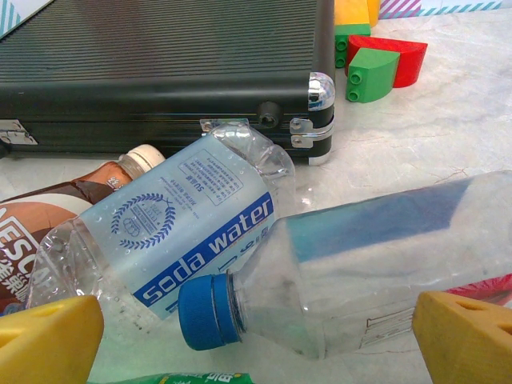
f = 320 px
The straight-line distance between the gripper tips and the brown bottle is 131 mm.
